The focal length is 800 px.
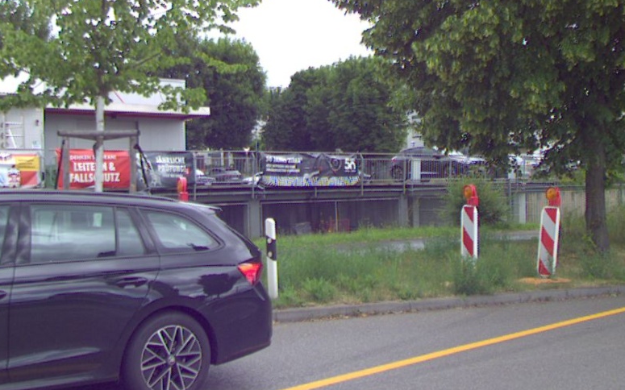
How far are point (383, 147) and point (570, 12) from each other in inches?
2067

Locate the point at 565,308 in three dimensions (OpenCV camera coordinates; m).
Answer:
(3.22, 1.39, 10.65)

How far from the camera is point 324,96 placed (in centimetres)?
7228

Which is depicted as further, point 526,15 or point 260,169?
point 260,169

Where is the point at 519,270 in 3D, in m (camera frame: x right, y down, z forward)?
(3.31, 1.17, 13.32)

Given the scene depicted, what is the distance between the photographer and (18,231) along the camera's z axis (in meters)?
5.29

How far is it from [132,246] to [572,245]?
11.8 meters

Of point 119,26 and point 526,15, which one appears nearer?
point 119,26

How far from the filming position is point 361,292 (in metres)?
10.3

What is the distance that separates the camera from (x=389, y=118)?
6522 centimetres

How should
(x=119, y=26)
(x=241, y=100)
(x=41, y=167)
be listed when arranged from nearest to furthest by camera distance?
(x=119, y=26) → (x=41, y=167) → (x=241, y=100)

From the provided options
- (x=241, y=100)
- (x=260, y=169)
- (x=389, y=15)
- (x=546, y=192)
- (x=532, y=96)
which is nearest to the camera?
(x=532, y=96)

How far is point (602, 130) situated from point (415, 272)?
5126 millimetres

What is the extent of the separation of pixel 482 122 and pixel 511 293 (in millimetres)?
3787

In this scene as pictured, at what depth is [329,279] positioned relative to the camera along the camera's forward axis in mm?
10308

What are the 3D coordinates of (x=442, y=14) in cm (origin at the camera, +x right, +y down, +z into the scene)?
(233, -317, 1479)

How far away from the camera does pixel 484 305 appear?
35.2ft

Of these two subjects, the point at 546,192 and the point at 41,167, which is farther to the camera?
the point at 546,192

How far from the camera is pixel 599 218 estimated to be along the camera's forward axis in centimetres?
1535

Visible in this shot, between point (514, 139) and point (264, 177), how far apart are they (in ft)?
30.4

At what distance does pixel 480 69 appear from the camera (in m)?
13.5

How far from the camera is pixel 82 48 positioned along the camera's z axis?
30.1ft

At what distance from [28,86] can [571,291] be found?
8.05 meters
